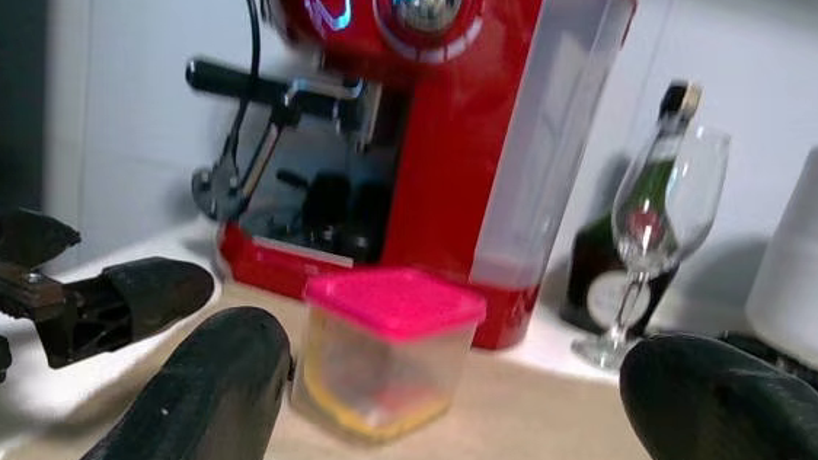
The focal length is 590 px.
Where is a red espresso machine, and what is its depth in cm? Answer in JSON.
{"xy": [465, 66], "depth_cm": 39.8}
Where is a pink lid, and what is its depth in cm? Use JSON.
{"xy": [400, 303], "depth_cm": 29.2}
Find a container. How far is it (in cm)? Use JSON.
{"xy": [390, 329], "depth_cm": 25.9}
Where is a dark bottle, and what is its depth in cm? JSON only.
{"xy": [597, 270], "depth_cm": 56.2}
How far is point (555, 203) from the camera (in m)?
0.454
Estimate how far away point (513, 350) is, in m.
0.486
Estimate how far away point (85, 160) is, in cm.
65.3
